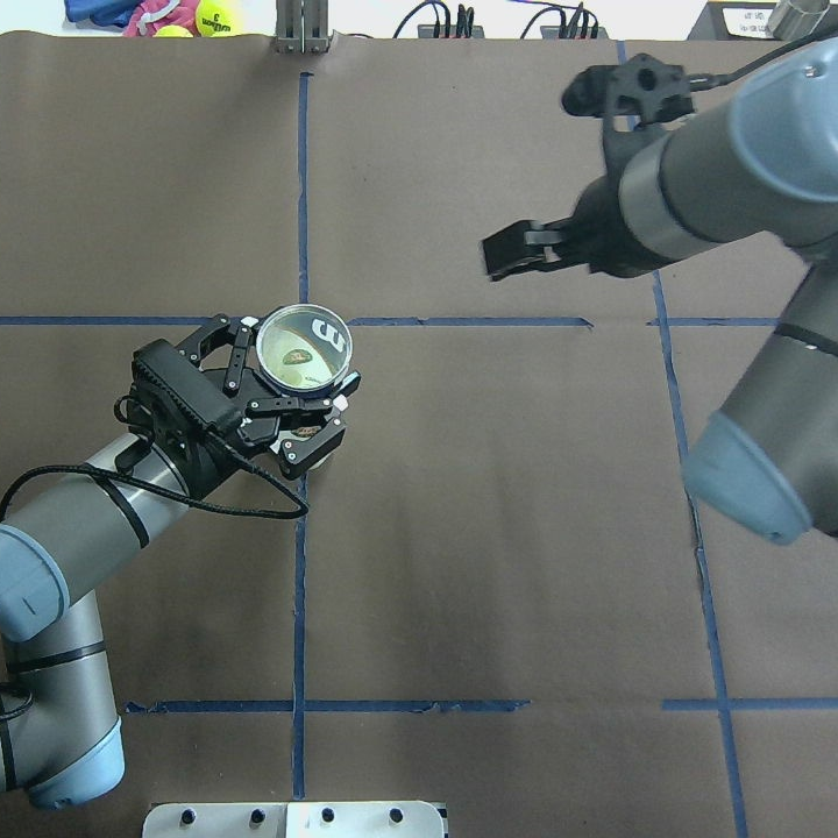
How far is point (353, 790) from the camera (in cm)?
73.2
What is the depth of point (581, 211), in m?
0.565
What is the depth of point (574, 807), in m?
0.730
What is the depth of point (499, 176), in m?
0.972
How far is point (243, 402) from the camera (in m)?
0.636
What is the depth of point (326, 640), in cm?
77.6
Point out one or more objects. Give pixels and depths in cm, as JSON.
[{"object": "yellow tennis ball on desk", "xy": [214, 18], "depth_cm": 111.9}, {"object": "blue cloth", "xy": [119, 12], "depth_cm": 117.5}, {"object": "pink cloth", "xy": [185, 15], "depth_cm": 114.8}, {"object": "aluminium frame post", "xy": [302, 28], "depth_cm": 99.4}]
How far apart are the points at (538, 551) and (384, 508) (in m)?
0.159
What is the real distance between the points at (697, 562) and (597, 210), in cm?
42.9
